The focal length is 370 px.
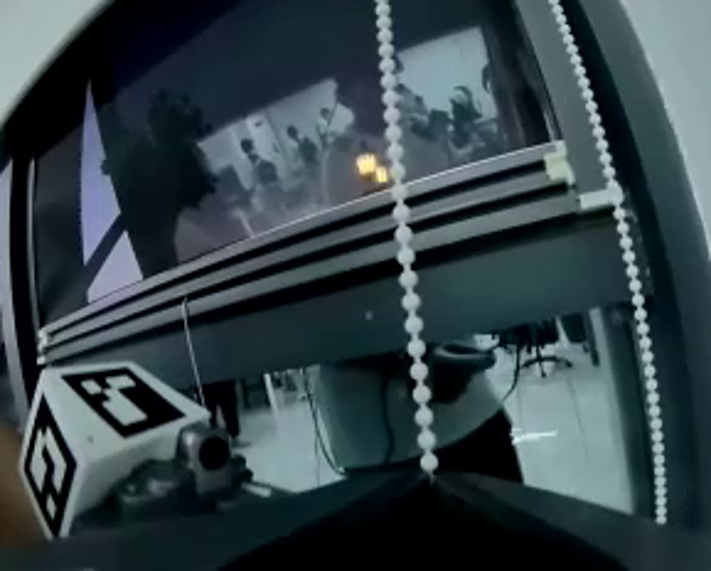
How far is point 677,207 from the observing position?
0.18 metres

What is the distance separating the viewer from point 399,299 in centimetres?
30.3

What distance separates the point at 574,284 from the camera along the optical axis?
24.6 cm

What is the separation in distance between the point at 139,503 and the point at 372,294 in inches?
8.73

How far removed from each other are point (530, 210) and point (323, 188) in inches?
7.62

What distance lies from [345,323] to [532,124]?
0.752 ft

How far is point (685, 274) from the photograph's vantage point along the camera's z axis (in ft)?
0.58

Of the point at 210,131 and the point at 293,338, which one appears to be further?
the point at 210,131

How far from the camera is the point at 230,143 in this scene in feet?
1.34

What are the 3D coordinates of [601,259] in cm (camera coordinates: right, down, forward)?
(18.2, -2.0, 23.7)

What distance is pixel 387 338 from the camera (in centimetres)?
30.9

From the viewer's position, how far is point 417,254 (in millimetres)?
289

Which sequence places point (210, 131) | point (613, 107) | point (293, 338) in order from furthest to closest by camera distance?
point (210, 131) > point (293, 338) > point (613, 107)

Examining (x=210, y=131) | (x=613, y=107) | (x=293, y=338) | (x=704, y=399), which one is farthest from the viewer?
(x=210, y=131)

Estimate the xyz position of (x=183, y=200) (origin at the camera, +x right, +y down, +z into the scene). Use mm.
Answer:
(-208, -100, 438)

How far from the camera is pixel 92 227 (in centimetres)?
52.6

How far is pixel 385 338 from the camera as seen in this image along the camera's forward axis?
0.31 meters

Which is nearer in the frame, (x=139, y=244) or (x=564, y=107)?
(x=564, y=107)

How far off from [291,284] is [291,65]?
23.9 centimetres

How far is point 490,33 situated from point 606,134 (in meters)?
0.14

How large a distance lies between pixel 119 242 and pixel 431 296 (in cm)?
44.2

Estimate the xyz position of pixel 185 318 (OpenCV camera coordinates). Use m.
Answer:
(-0.181, 0.034, 0.392)

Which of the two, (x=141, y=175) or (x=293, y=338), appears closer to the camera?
(x=293, y=338)
